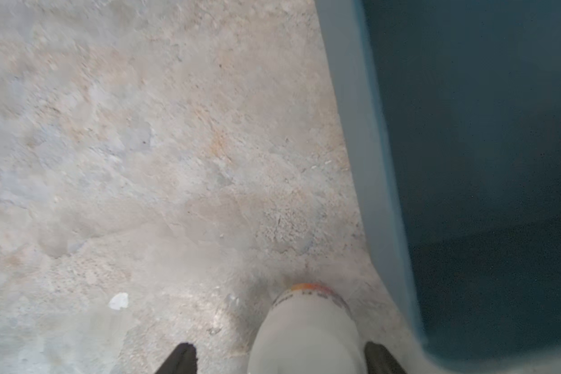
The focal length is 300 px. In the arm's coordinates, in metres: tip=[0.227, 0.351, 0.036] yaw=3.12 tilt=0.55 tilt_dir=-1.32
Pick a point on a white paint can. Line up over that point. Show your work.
White paint can: pixel (309, 369)
Going straight down, the gripper lands at: (283, 351)
Error right in the image ≈ 0.009 m
Error up in the image ≈ 0.002 m
Image right, in the arm's axes = (cos(yaw), sin(yaw)) = (cos(3.12), sin(3.12)) = (-1.000, 0.022)
Image up, in the arm's axes = (-sin(yaw), cos(yaw)) = (-0.022, -1.000)
Move = error right × image right + error up × image up = 0.009 × (-1.000, 0.022) + 0.002 × (-0.022, -1.000) = (-0.009, -0.002) m
New position = tip + move = (0.227, 0.351) + (-0.009, -0.002) = (0.218, 0.349) m
Length of the move = √((-0.009)² + (-0.002)²) = 0.009 m
Lined up before the move (within 0.02 m)? 0.009 < 0.02, so yes
